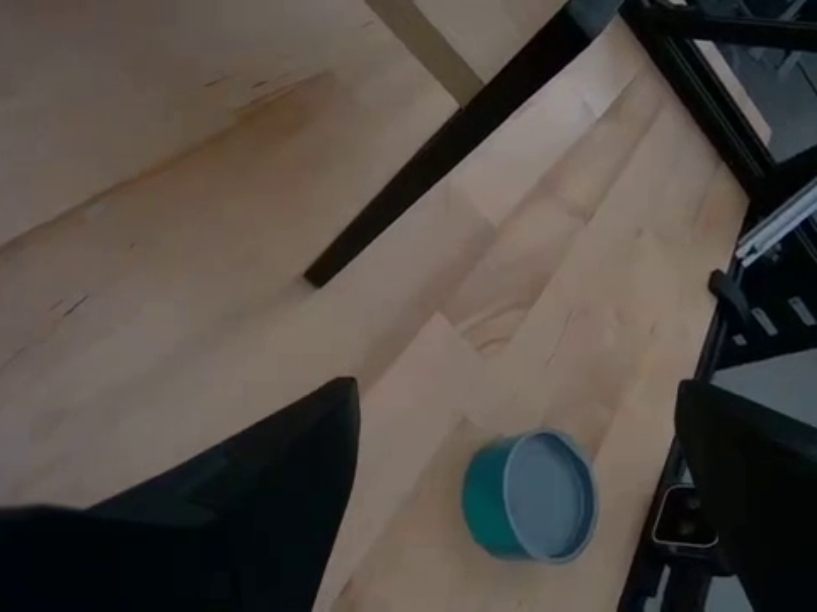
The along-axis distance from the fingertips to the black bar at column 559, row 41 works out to 5.0 centimetres.
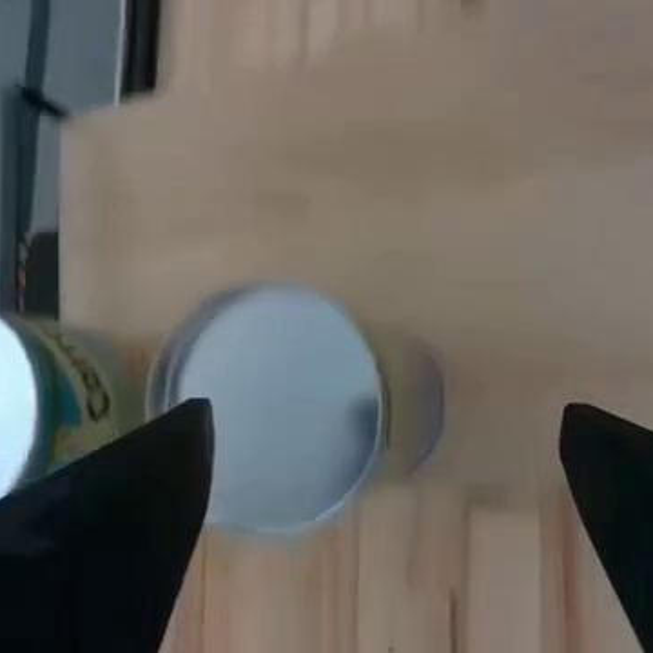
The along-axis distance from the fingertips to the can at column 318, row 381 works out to 3.9 centimetres.
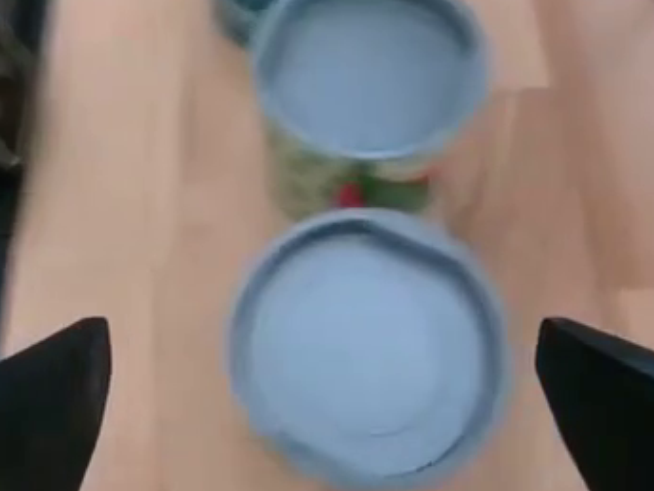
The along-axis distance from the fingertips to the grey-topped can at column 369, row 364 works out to 2.6 centimetres.
